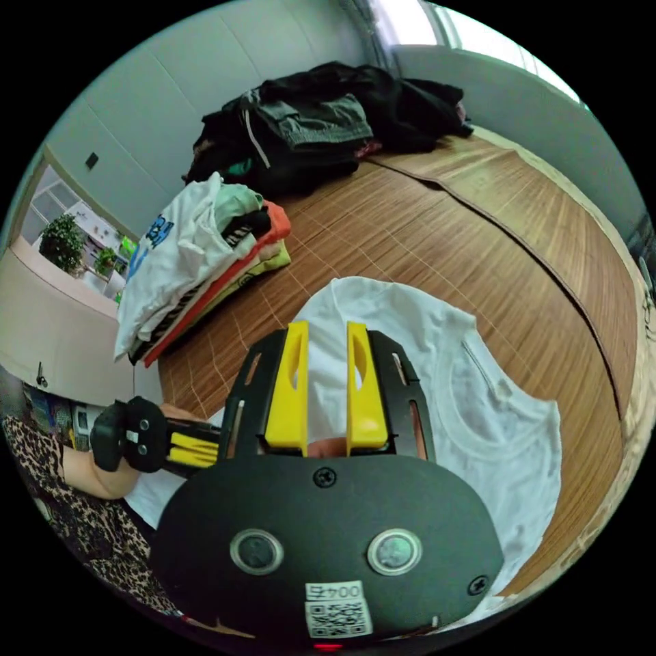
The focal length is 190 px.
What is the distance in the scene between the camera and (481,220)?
23.0 centimetres

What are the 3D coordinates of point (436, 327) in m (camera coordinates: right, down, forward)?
(0.126, -0.010, 0.201)

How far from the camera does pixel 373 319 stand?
0.235 meters

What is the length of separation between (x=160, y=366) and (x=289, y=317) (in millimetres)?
338

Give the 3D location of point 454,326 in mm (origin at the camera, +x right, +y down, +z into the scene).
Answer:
(147, -12, 195)

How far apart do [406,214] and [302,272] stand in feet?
0.675

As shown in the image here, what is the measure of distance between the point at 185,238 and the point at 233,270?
89mm

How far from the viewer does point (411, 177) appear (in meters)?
0.301

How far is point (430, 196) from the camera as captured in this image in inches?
10.73

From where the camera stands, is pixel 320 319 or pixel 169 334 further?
pixel 169 334

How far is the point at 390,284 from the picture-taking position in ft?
0.763

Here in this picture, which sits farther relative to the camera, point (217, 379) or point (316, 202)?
point (316, 202)

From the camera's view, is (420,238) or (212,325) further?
(212,325)

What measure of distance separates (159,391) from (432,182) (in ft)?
2.354

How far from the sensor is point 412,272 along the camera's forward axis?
239 millimetres

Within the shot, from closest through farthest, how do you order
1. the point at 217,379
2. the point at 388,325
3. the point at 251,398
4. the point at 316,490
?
the point at 316,490, the point at 251,398, the point at 388,325, the point at 217,379

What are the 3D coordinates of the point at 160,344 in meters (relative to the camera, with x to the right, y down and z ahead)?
(-0.332, 0.017, 0.295)

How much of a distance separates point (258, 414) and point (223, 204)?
298 mm

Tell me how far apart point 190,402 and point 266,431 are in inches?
12.28

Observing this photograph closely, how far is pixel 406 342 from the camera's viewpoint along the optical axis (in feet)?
0.695

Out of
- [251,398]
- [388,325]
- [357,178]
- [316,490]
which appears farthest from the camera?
[357,178]

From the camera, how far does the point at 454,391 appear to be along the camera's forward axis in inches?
7.10

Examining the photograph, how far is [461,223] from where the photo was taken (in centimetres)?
24.0
